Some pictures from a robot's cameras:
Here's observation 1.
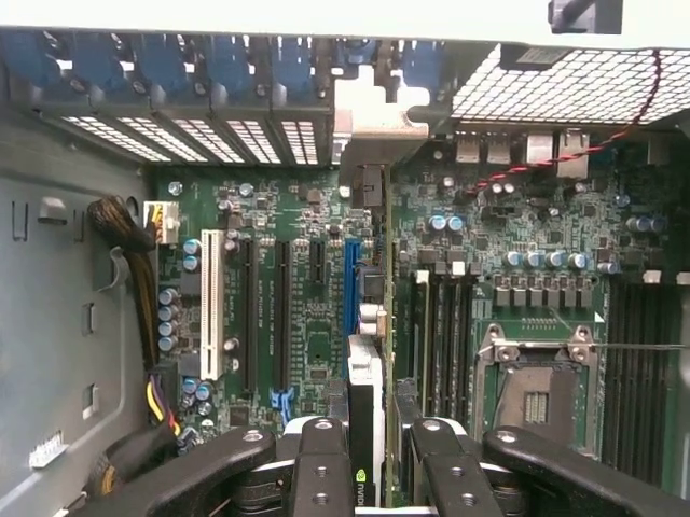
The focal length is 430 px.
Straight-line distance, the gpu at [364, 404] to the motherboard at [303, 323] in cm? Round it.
Close to 13 centimetres.

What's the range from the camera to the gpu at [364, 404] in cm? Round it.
Looks like 13 centimetres.

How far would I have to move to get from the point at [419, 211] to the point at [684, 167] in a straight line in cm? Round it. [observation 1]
About 17 centimetres apart.

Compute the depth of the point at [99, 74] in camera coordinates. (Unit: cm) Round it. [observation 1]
Its depth is about 13 centimetres.

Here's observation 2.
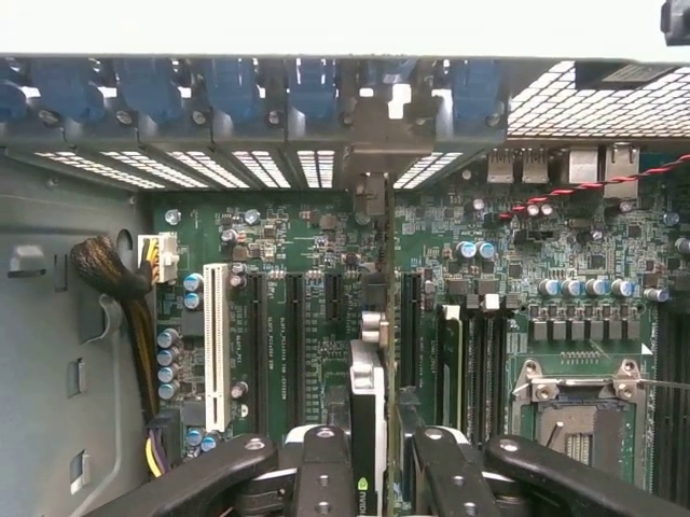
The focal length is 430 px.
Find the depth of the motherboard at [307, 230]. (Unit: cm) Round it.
Around 23 centimetres.

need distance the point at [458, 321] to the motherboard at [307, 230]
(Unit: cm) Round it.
Just about 9 centimetres.

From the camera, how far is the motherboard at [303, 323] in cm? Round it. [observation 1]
Roughly 26 centimetres from the viewpoint.

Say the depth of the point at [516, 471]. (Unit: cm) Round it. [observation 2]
Roughly 9 centimetres from the viewpoint.

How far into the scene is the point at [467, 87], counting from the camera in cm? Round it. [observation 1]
17 centimetres from the camera.

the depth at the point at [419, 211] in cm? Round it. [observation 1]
Around 26 centimetres.

